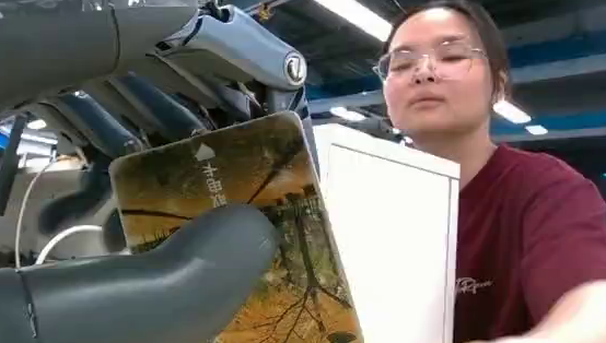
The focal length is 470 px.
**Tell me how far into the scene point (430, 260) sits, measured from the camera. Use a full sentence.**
Along the camera's viewing axis, point (430, 260) is 49.5 cm out.

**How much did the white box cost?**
The photo can't show what the white box cost, so I can't tell.

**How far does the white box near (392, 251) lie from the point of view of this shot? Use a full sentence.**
The range from the camera to the white box near (392, 251) is 45.6 cm.

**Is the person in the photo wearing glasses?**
Yes, the person is wearing glasses.

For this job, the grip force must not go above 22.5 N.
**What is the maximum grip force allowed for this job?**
The maximum grip force allowed is 22.5 N.

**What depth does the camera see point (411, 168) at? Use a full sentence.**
The distance between the lens and point (411, 168) is 46.4 cm.

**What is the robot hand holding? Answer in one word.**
Card

